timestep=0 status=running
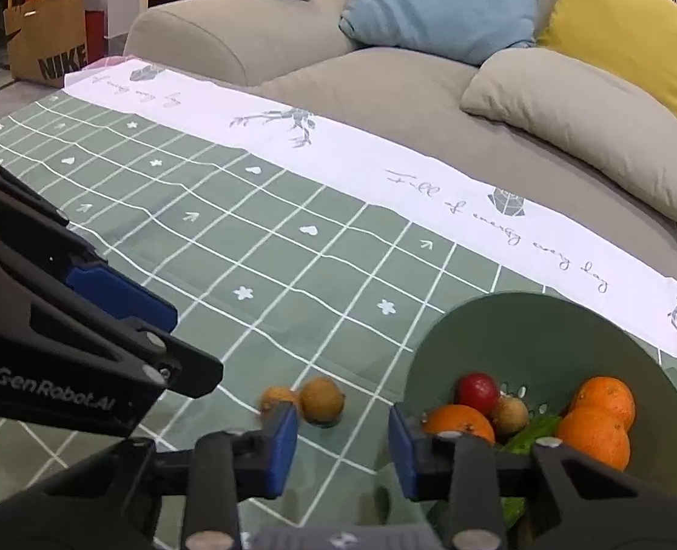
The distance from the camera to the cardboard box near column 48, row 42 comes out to 54.6 inches.
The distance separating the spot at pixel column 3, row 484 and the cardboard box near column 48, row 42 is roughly 74.3 inches.
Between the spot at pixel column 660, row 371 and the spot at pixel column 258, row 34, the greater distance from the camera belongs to the spot at pixel column 258, row 34.
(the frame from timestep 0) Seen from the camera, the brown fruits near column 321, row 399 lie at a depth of 10.0 inches.
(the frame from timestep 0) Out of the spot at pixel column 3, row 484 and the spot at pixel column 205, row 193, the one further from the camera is the spot at pixel column 205, row 193.
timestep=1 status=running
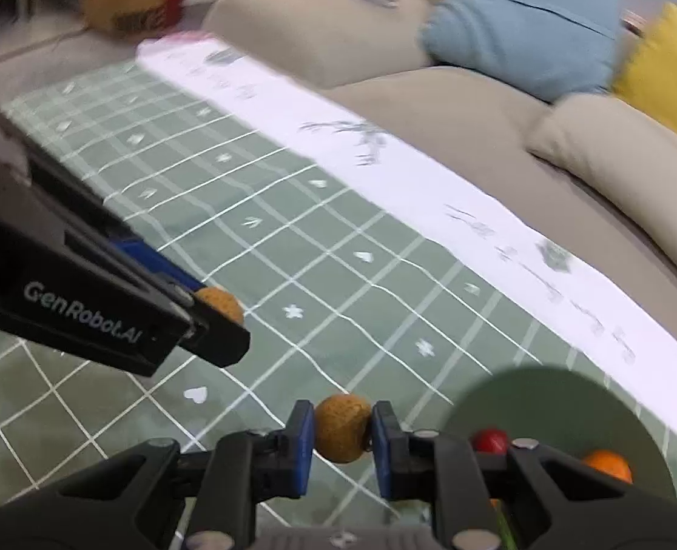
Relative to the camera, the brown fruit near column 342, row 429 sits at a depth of 5.6 inches.
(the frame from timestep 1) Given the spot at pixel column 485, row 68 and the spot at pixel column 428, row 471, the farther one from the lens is the spot at pixel column 485, row 68.
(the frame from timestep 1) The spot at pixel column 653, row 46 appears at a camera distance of 30.3 inches.
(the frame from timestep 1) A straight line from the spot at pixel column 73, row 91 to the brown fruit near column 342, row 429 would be 23.5 inches long.
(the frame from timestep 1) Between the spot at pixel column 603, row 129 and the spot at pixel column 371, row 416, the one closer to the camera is the spot at pixel column 371, row 416.
